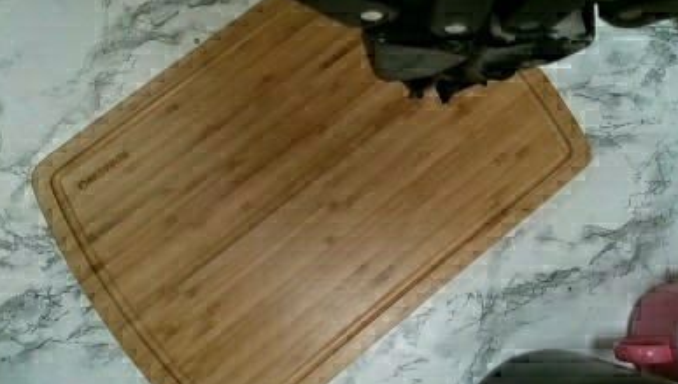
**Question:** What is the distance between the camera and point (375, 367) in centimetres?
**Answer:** About 45.0 cm from the camera.

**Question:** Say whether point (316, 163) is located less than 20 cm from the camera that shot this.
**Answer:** No.

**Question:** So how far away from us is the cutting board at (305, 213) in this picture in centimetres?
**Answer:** It's roughly 45.5 cm from the lens.

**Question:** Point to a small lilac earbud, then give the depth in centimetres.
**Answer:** I'd need a view that shows the small lilac earbud, and this one doesn't.

